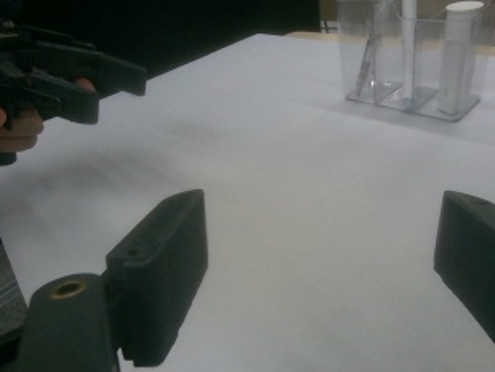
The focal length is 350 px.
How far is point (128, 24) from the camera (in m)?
1.114
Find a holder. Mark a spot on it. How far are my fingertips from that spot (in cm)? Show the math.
Where the fingertips would meet: at (316, 208), depth ≈ 11.2 cm
Holder: at (415, 39), depth ≈ 29.0 cm
Forward = object depth - fingertip depth = 29.0 - 11.2 = 17.8 cm
Right of the fingertips ≈ 9.7 cm
Down from the fingertips ≈ -13.1 cm
Straight-line distance = √(forward² + right² + down²) = √(17.8² + 9.7² + (-13.1)²) = 24.1 cm
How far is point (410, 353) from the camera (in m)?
0.161
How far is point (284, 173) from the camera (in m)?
0.293
